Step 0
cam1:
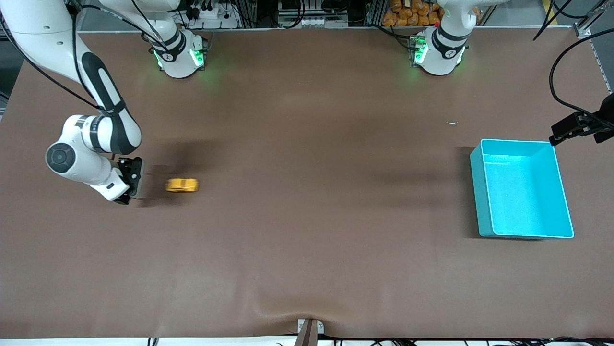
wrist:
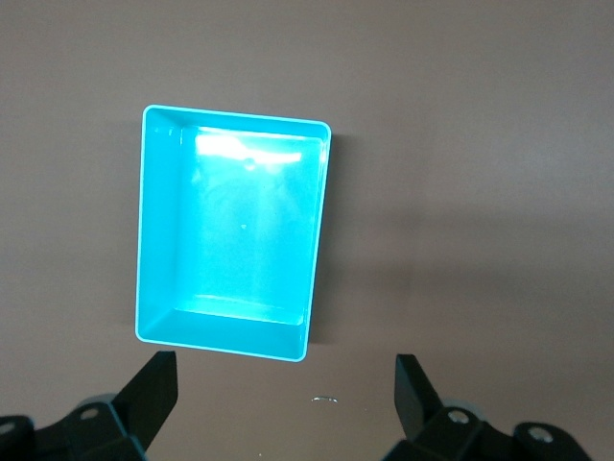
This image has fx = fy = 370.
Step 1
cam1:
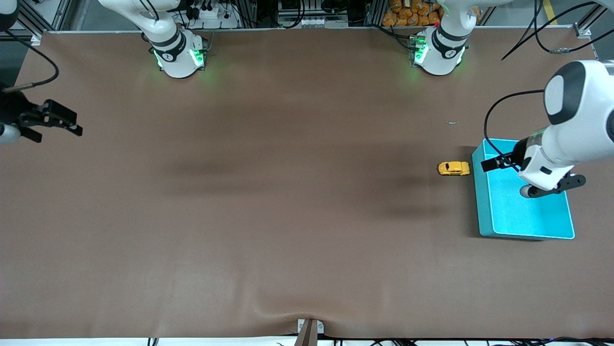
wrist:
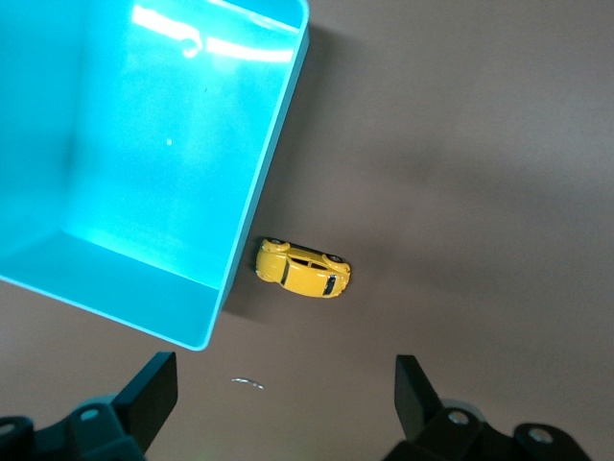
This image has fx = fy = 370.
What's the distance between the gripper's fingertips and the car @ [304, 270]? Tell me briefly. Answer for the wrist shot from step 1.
Close to 235 millimeters.

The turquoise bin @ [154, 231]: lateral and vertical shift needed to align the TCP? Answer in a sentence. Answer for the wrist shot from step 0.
I'd say 211 millimeters to the left and 34 millimeters up.

